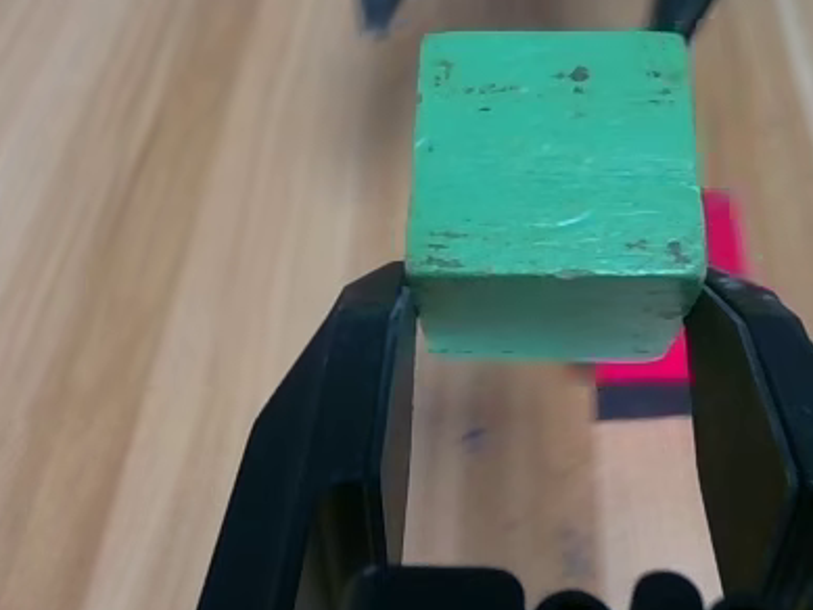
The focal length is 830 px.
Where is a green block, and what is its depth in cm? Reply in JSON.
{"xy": [559, 220], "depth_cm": 10.6}
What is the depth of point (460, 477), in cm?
22.6
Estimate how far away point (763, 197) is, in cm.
27.3
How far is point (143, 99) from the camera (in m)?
0.331
